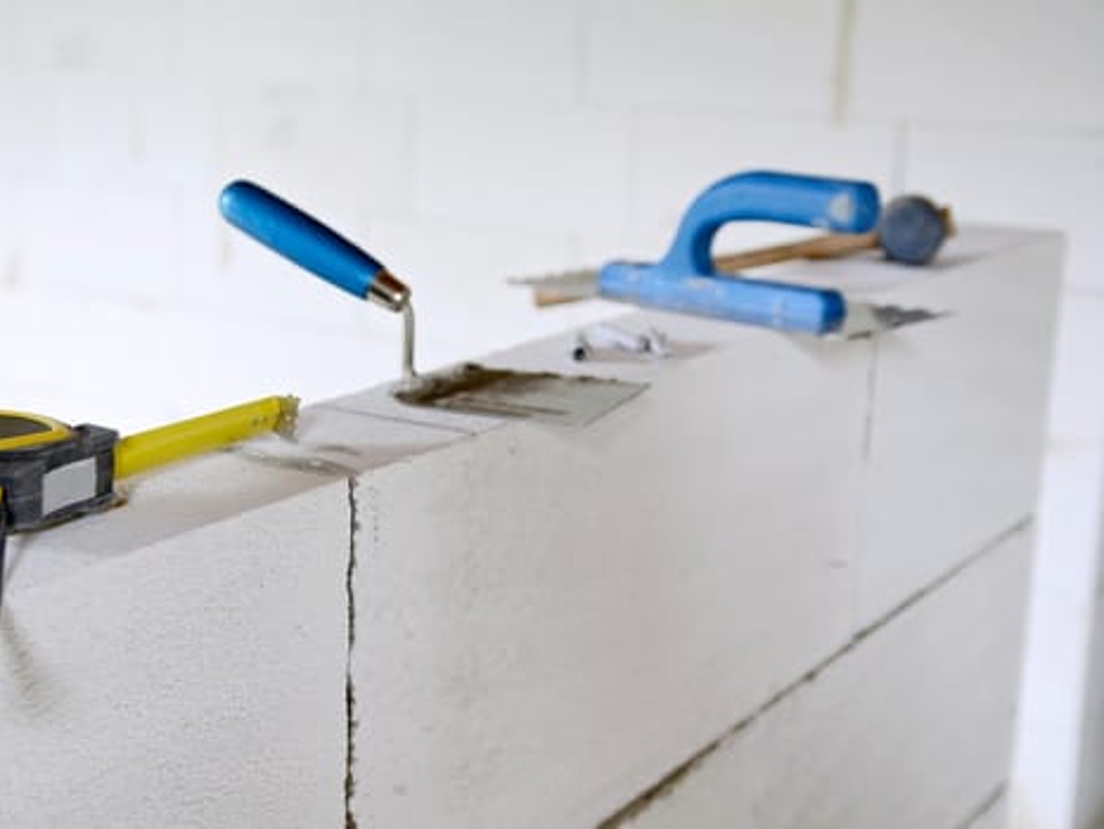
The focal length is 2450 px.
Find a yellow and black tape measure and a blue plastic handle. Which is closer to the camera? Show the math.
Yellow and black tape measure: pixel (39, 489), depth: about 88.1 cm
Blue plastic handle: pixel (737, 292), depth: about 123.3 cm
Comparison: 88.1 < 123.3
Closer: yellow and black tape measure
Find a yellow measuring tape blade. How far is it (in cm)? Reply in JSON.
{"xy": [202, 434], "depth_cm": 98.3}
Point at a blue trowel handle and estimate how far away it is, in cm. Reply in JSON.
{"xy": [768, 209], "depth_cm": 123.0}
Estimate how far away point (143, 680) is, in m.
0.886
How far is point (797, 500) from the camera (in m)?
1.256
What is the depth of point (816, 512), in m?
1.280
